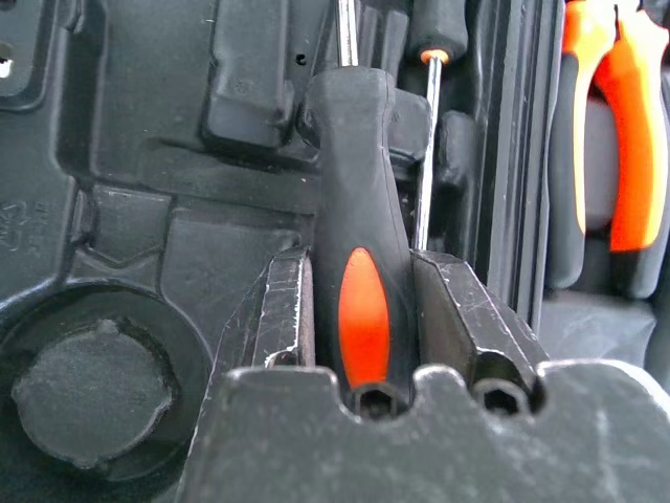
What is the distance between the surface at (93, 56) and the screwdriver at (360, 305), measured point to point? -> Estimated: 9.2 cm.
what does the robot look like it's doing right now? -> Gripping a tool handle in a case
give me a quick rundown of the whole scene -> A dark gripper has its two jaws on either side of a black handle with an orange oval inlay, over a black molded plastic tool case. Another tool with a thin metal shaft lies just beyond it, and a pair of orange and black handles sits on the right. The left side of the case has empty recesses and a round molded feature.
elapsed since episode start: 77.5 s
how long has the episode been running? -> 77.5 s
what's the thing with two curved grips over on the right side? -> It's a hand tool that looks like pliers.
